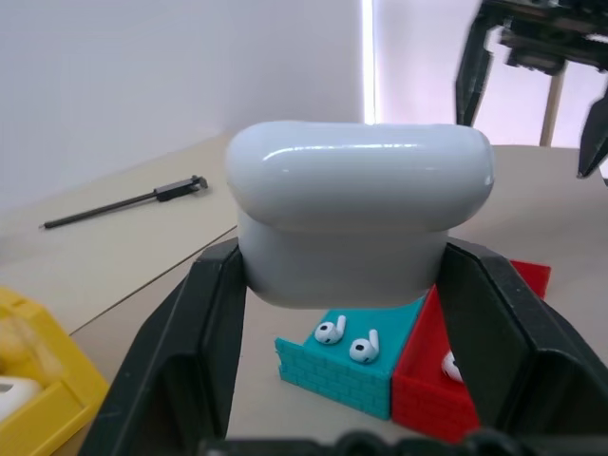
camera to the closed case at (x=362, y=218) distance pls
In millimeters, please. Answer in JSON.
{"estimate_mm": 73}
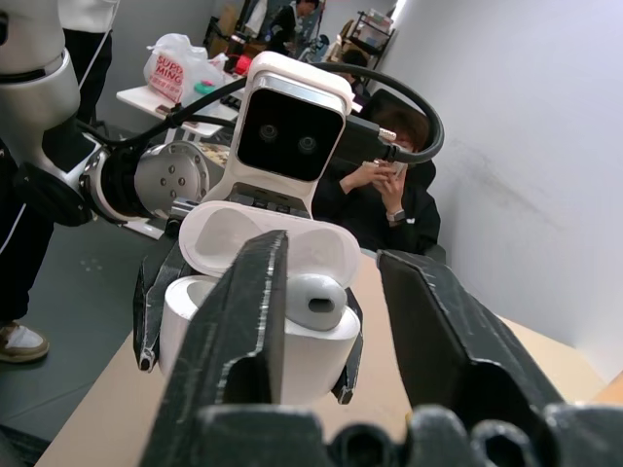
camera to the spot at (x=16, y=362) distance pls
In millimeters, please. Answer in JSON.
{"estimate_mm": 973}
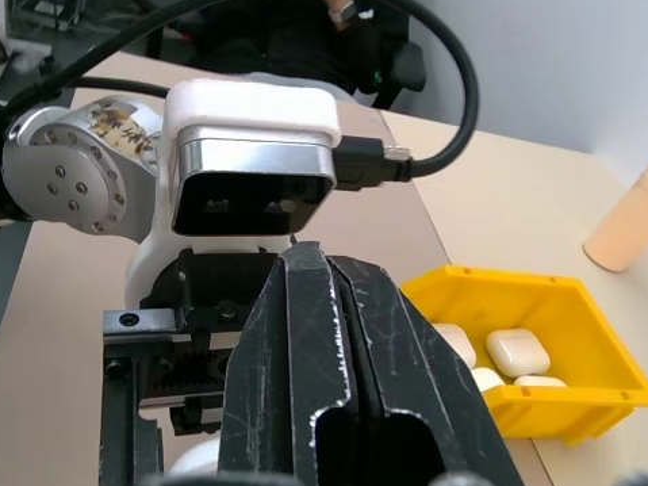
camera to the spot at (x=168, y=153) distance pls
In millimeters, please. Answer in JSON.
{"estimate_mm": 148}
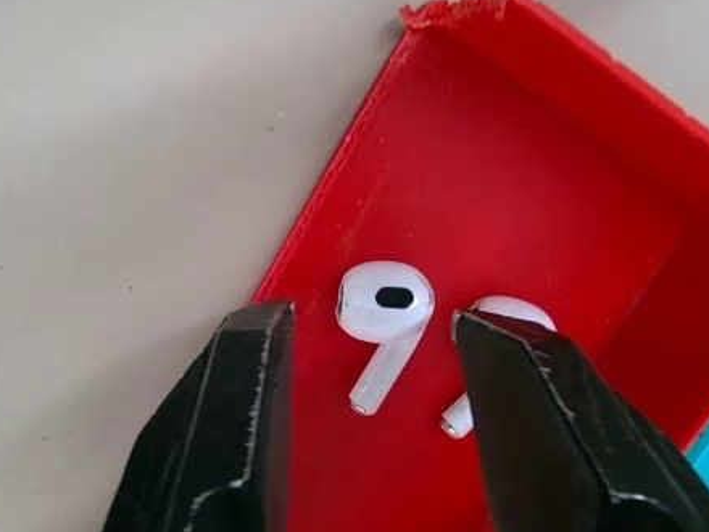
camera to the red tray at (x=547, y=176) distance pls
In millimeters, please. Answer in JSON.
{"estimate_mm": 121}
